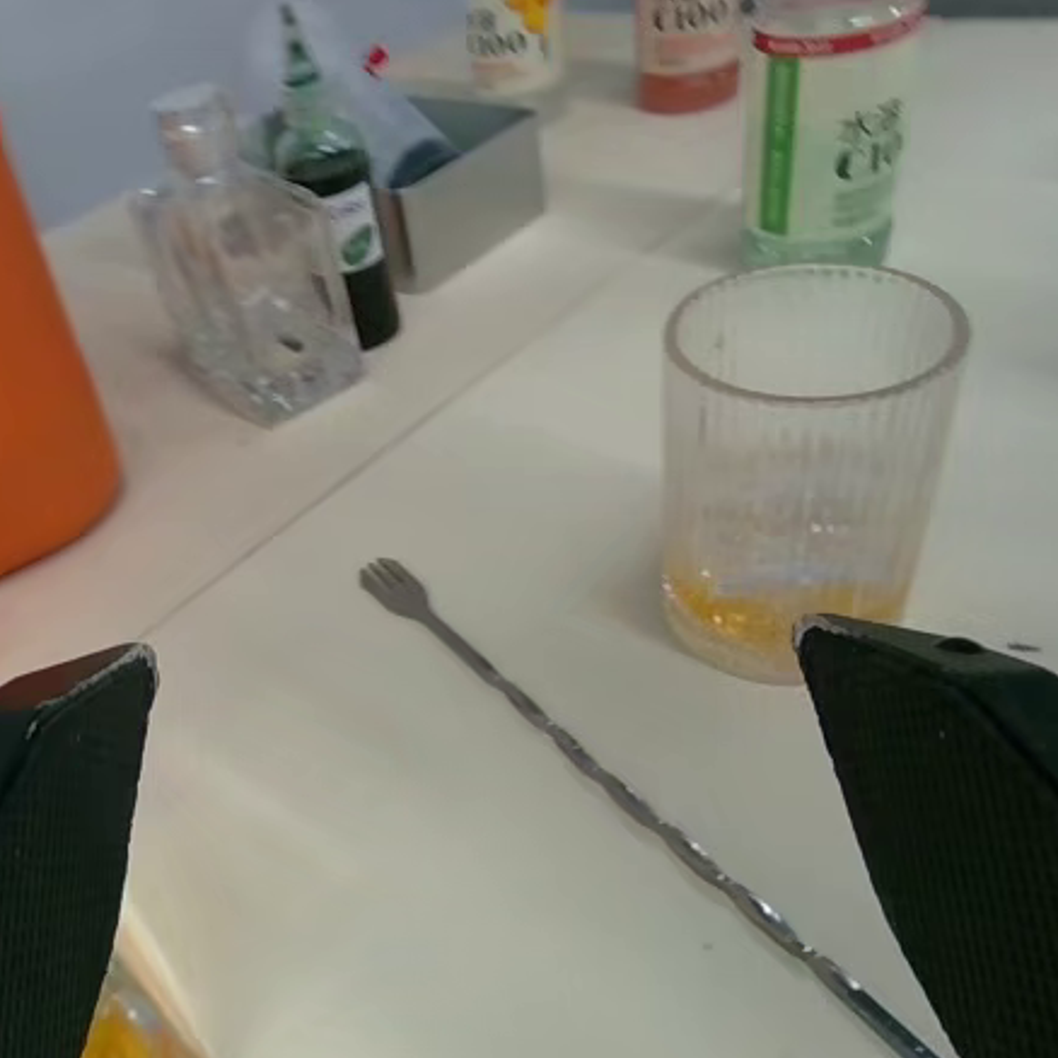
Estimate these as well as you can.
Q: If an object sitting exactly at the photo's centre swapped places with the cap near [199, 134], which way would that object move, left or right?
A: left
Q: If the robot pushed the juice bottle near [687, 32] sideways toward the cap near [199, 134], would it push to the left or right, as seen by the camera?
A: left
